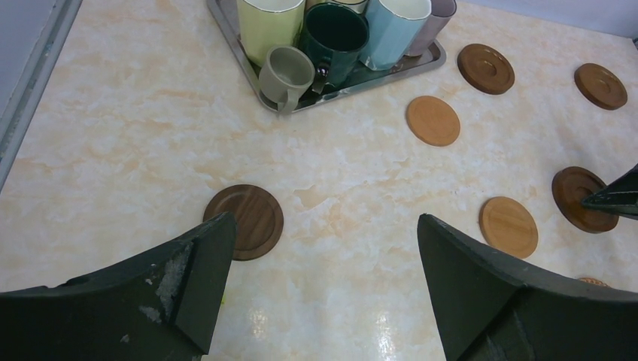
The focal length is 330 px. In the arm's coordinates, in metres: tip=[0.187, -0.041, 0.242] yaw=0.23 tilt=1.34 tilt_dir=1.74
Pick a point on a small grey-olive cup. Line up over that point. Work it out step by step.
Small grey-olive cup: pixel (284, 86)
Spot straight below the gripper: (275, 291)
Offset right in the picture: about -0.010 m, ignoring height (the point only appears right of the landing spot because of the viewpoint)
Offset up in the picture: about 0.230 m
Picture right, in the arm's axes = (cos(yaw), sin(yaw)) = (cos(0.23), sin(0.23)) = (0.974, 0.228)
Picture up, in the arm's axes = (-sin(yaw), cos(yaw)) = (-0.228, 0.974)
Move = offset right * picture right + offset up * picture up = -0.010 * (0.974, 0.228) + 0.230 * (-0.228, 0.974) = (-0.062, 0.222) m
Goal = tip + move = (0.187, -0.041) + (-0.062, 0.222) = (0.125, 0.181) m
Length of the move = sqrt((-0.062)^2 + 0.222^2) = 0.230 m
Lined up before the move (within 0.02 m)? 0.230 >= 0.02, so no
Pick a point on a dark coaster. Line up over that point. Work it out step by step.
Dark coaster: pixel (242, 199)
Spot straight below the gripper: (275, 291)
Offset right in the picture: about -0.045 m
Offset up in the picture: about 0.101 m
Picture right, in the arm's axes = (cos(yaw), sin(yaw)) = (cos(0.23), sin(0.23)) = (0.974, 0.228)
Picture up, in the arm's axes = (-sin(yaw), cos(yaw)) = (-0.228, 0.974)
Move = offset right * picture right + offset up * picture up = -0.045 * (0.974, 0.228) + 0.101 * (-0.228, 0.974) = (-0.067, 0.088) m
Goal = tip + move = (0.187, -0.041) + (-0.067, 0.088) = (0.120, 0.047) m
Length of the move = sqrt((-0.067)^2 + 0.088^2) = 0.111 m
Lined up before the move (within 0.02 m)? 0.111 >= 0.02, so no
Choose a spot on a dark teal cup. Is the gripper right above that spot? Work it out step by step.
Dark teal cup: pixel (335, 34)
Spot straight below the gripper: (275, 291)
Offset right in the picture: about 0.057 m
Offset up in the picture: about 0.341 m
Picture right, in the arm's axes = (cos(yaw), sin(yaw)) = (cos(0.23), sin(0.23)) = (0.974, 0.228)
Picture up, in the arm's axes = (-sin(yaw), cos(yaw)) = (-0.228, 0.974)
Move = offset right * picture right + offset up * picture up = 0.057 * (0.974, 0.228) + 0.341 * (-0.228, 0.974) = (-0.022, 0.345) m
Goal = tip + move = (0.187, -0.041) + (-0.022, 0.345) = (0.165, 0.304) m
Length of the move = sqrt((-0.022)^2 + 0.345^2) = 0.346 m
Lined up (within 0.02 m)? 0.346 >= 0.02, so no
